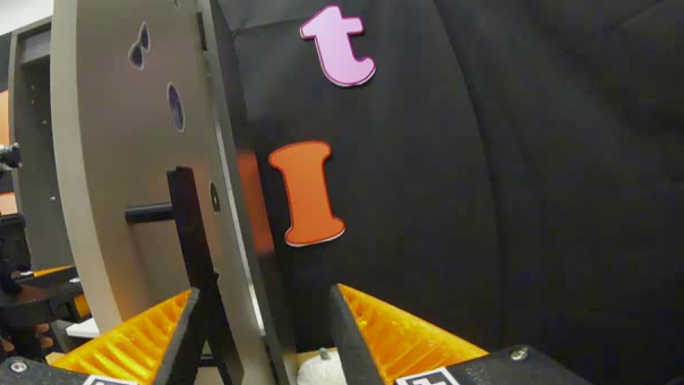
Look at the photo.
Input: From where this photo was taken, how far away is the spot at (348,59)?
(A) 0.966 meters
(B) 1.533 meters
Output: A
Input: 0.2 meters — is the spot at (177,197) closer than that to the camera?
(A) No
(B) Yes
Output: B
